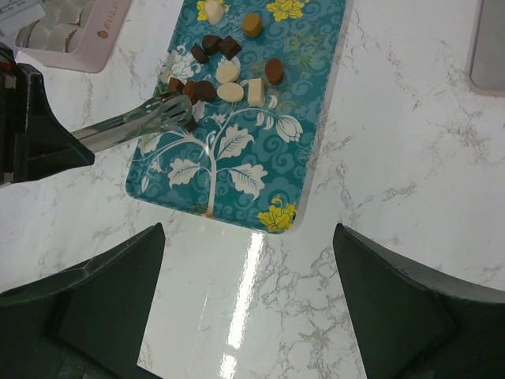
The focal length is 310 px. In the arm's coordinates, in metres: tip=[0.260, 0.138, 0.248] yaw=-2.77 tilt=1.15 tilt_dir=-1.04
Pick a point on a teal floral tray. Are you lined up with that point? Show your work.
Teal floral tray: pixel (237, 171)
Where the gripper would land if lowered vertically: (317, 256)
Gap right in the image ≈ -0.099 m
Gap up in the image ≈ 0.114 m
Image right, in the arm's axes = (cos(yaw), sin(yaw)) = (cos(-2.77), sin(-2.77)) = (-0.932, -0.363)
Image up, in the arm's axes = (-sin(yaw), cos(yaw)) = (0.363, -0.932)
Move = gap right * image right + gap up * image up = -0.099 * (-0.932, -0.363) + 0.114 * (0.363, -0.932) = (0.134, -0.070) m
Goal = tip + move = (0.260, 0.138) + (0.134, -0.070) = (0.394, 0.068) m
Distance to move = sqrt(0.134^2 + (-0.070)^2) = 0.151 m
Lined up (within 0.02 m)? 0.151 >= 0.02, so no
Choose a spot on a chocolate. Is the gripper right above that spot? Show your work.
Chocolate: pixel (229, 46)
Where the gripper would land if lowered vertically: (317, 256)
Gap right in the image ≈ -0.105 m
Gap up in the image ≈ 0.300 m
Image right, in the arm's axes = (cos(yaw), sin(yaw)) = (cos(-2.77), sin(-2.77)) = (-0.932, -0.363)
Image up, in the arm's axes = (-sin(yaw), cos(yaw)) = (0.363, -0.932)
Move = gap right * image right + gap up * image up = -0.105 * (-0.932, -0.363) + 0.300 * (0.363, -0.932) = (0.207, -0.241) m
Goal = tip + move = (0.260, 0.138) + (0.207, -0.241) = (0.467, -0.103) m
Distance to move = sqrt(0.207^2 + (-0.241)^2) = 0.318 m
Lined up (within 0.02 m)? 0.318 >= 0.02, so no
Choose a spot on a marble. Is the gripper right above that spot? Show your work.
Marble: pixel (407, 163)
Where the gripper would land if lowered vertically: (317, 256)
Gap right in the image ≈ 0.109 m
Gap up in the image ≈ 0.100 m
Image right, in the arm's axes = (cos(yaw), sin(yaw)) = (cos(-2.77), sin(-2.77)) = (-0.932, -0.363)
Image up, in the arm's axes = (-sin(yaw), cos(yaw)) = (0.363, -0.932)
Move = gap right * image right + gap up * image up = 0.109 * (-0.932, -0.363) + 0.100 * (0.363, -0.932) = (-0.065, -0.133) m
Goal = tip + move = (0.260, 0.138) + (-0.065, -0.133) = (0.195, 0.005) m
Distance to move = sqrt((-0.065)^2 + (-0.133)^2) = 0.148 m
Lined up (within 0.02 m)? 0.148 >= 0.02, so no
